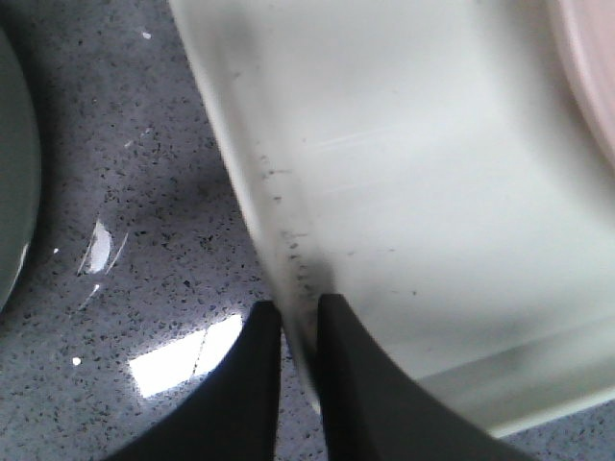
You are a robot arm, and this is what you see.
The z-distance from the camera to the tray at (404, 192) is 5.4 inches.
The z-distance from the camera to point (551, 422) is 6.0 inches.
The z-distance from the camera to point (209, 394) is 2.9 inches.
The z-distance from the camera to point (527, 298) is 5.5 inches.
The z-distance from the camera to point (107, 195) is 9.3 inches.
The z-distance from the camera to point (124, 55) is 9.4 inches.
